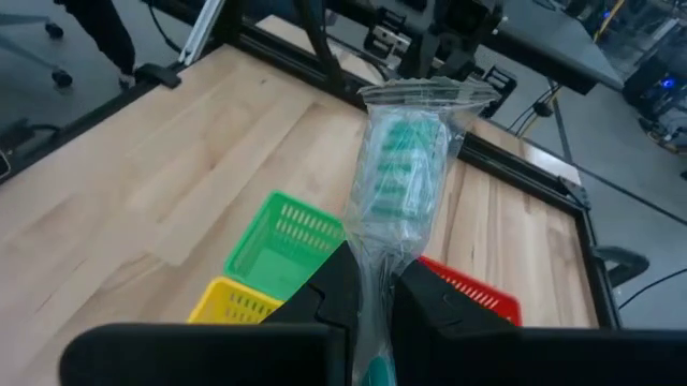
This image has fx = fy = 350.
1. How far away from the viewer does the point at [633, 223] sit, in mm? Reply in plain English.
The point at [633, 223] is at a depth of 2454 mm.
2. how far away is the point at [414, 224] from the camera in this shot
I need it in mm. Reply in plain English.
The distance from the camera to the point at [414, 224] is 95 mm.
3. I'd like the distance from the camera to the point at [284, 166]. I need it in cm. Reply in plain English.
Relative to the camera, the point at [284, 166] sits at a depth of 48.6 cm.
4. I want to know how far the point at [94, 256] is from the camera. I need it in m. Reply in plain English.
The estimated depth of the point at [94, 256] from the camera is 0.330 m.
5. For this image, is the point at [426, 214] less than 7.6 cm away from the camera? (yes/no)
No
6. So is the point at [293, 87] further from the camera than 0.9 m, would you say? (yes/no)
No
